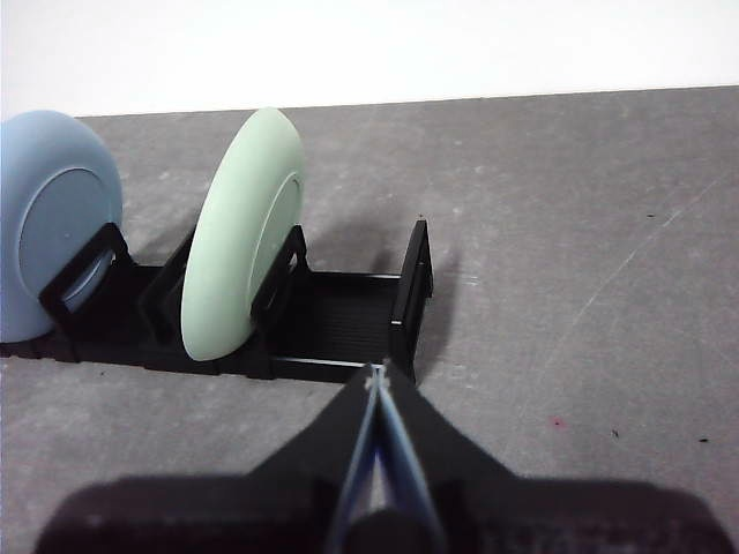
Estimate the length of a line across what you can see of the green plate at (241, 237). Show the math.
Actual span ≈ 17.8 cm
Edge pixels: (190, 355), (289, 120)
Span in pixels = √((289 − 190)² + (355 − 120)²) = 255 px
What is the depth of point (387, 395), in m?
0.11
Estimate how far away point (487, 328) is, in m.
0.43
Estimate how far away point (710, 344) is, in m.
0.39
